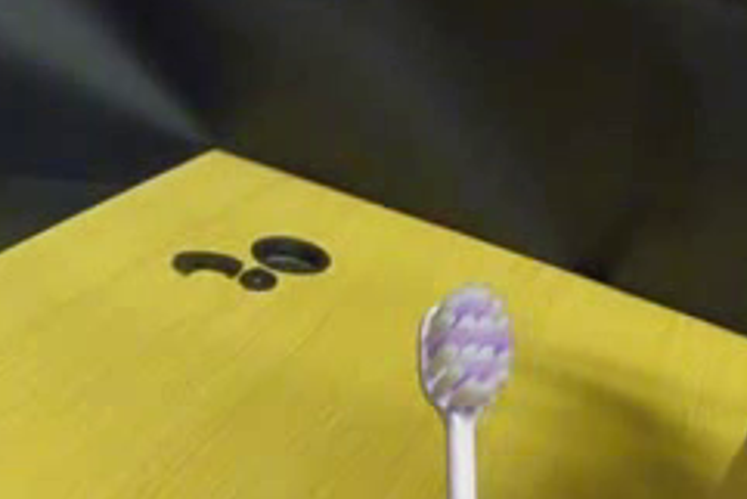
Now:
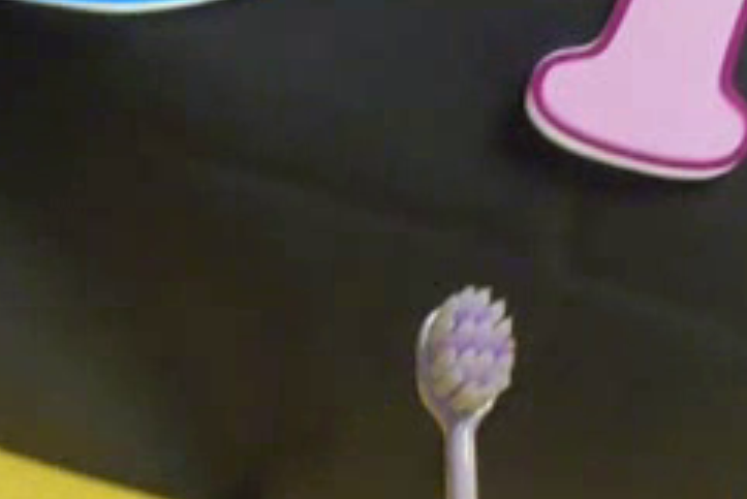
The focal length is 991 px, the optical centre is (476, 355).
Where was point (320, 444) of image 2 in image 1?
[685, 216]
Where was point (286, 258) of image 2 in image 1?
[679, 57]
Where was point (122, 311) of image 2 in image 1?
[526, 92]
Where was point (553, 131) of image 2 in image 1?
out of view
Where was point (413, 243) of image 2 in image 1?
out of view
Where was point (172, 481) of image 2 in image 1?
[544, 246]
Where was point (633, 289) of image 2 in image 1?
out of view
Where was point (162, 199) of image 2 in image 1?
out of view
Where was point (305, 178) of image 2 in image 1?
out of view
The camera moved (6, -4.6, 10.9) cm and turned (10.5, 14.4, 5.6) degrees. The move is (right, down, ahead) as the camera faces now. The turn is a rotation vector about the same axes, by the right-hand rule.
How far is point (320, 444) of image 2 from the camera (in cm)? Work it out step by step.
Match in image 1: (685, 216)
Lens distortion: too large to triangulate
Depth by eye ≈ 58.3 cm
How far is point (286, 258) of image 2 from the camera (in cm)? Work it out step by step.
Match in image 1: (679, 57)
Lens distortion: too large to triangulate
Depth by eye ≈ 52.4 cm
